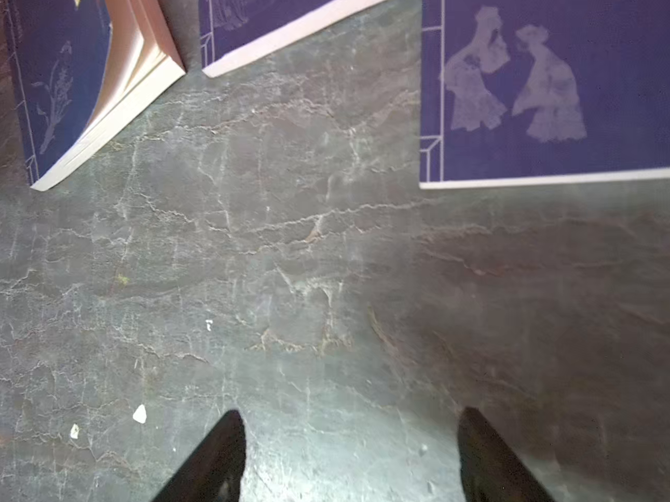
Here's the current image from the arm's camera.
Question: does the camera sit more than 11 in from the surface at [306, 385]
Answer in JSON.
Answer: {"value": false}

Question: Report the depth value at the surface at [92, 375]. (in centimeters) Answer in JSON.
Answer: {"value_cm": 21.1}

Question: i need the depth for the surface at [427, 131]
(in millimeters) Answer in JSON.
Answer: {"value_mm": 148}

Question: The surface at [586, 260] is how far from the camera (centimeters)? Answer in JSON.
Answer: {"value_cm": 12.9}

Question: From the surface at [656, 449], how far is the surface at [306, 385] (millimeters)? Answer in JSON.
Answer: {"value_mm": 130}

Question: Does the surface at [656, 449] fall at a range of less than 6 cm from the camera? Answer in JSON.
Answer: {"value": false}

